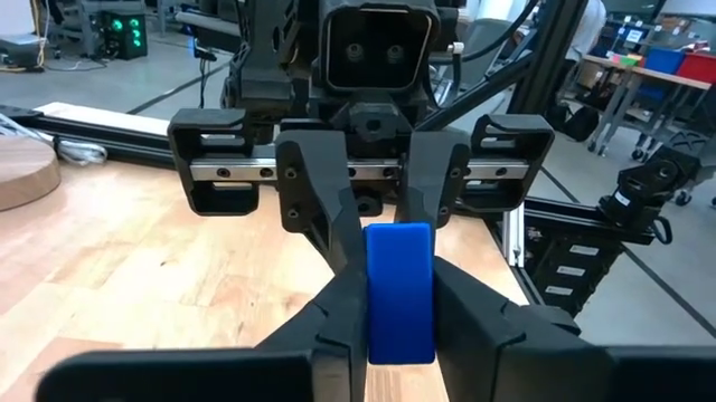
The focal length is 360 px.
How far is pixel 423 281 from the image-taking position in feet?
0.295

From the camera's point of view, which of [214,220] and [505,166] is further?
[214,220]

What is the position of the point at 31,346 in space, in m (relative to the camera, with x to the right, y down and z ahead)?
(-0.235, 0.101, 0.256)

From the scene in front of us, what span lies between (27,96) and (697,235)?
17.430ft

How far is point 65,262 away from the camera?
1.074ft

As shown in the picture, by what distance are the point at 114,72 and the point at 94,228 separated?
4200 mm

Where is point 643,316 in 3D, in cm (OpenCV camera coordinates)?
(144.1, 57.1, 182.7)

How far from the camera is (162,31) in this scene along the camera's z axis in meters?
4.938

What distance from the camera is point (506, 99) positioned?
517 mm

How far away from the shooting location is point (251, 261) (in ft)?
1.229

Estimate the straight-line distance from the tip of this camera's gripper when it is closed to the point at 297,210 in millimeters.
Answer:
78

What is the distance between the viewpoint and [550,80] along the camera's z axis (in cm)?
44.7

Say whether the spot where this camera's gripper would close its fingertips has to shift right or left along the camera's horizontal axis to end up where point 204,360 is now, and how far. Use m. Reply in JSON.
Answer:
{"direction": "left", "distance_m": 0.026}

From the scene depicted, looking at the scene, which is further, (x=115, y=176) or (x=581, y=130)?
(x=581, y=130)

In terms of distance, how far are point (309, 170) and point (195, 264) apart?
0.866 ft

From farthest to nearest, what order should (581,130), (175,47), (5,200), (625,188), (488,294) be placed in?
(175,47) > (581,130) > (625,188) > (5,200) > (488,294)

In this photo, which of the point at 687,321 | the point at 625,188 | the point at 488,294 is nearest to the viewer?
the point at 488,294

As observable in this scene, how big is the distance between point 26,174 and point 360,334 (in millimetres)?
474

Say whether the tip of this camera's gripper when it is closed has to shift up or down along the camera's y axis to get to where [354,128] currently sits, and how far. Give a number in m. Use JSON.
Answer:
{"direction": "up", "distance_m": 0.056}

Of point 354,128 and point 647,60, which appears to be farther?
point 647,60

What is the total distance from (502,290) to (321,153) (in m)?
0.335

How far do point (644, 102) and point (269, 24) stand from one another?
456.6 cm

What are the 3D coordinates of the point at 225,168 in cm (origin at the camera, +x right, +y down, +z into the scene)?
(-6.4, -1.7, 17.1)

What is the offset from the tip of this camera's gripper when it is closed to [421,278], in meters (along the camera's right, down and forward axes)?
(0.005, -0.001, -0.019)

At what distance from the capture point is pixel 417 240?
92 millimetres

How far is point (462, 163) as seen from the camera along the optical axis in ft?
0.545

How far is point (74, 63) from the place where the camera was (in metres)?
3.668
